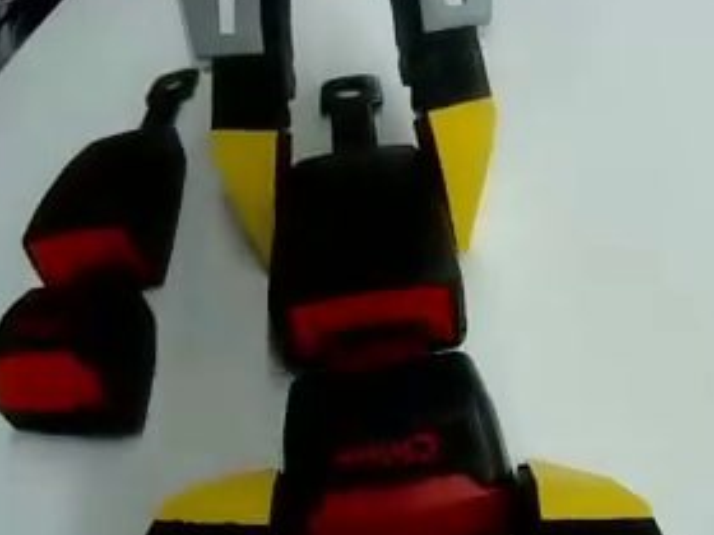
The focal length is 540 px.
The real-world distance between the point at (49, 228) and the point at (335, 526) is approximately 13.7 cm.
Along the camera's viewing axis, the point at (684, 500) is 11.2 cm out.
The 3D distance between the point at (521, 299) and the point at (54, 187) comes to 17.4 cm.
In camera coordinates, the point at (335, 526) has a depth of 10.5 cm.
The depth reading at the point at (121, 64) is 31.7 cm.
